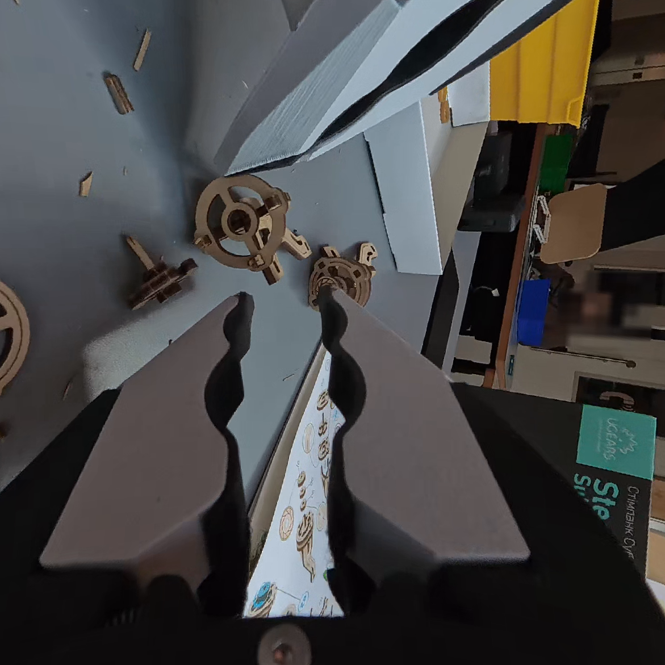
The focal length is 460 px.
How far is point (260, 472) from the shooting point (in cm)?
20.7

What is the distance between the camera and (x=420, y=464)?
79 millimetres

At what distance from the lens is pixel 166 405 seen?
0.287 feet

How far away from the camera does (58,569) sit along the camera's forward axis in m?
0.059

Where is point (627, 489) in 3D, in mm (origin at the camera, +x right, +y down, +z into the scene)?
(176, 95, 296)

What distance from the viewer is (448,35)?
12.3 cm

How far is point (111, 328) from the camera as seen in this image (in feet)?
0.398

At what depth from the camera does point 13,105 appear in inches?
3.61

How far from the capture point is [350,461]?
79 millimetres

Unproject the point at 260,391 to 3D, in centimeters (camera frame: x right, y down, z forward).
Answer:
(-3.3, 2.6, 19.7)

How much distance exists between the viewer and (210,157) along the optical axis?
0.150m

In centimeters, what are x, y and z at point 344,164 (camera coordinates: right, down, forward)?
(0.4, -8.9, 24.3)
